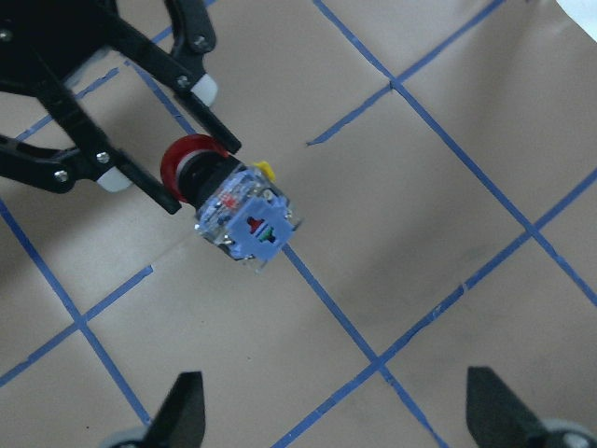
Q1. What is the depth value of the point at (283,205)?
A1. 0.182 m

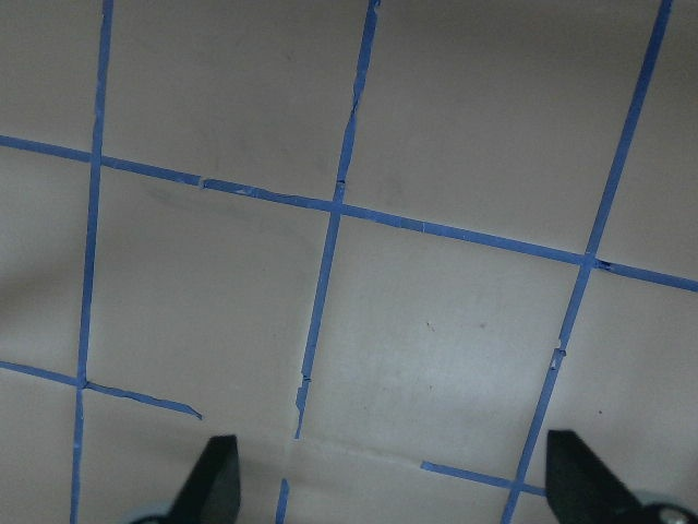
Q2. What is the depth value of the point at (588,499)?
A2. 0.119 m

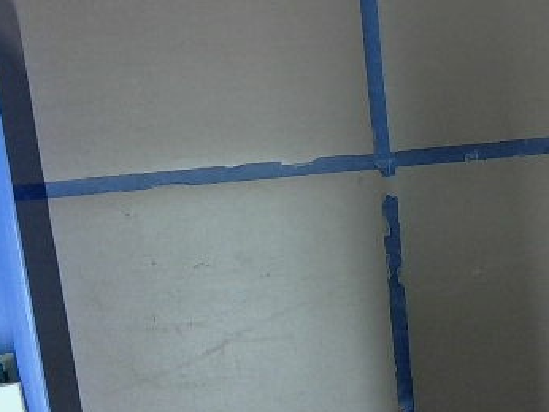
Q3. What is the depth value of the point at (427,91)?
A3. 0.433 m

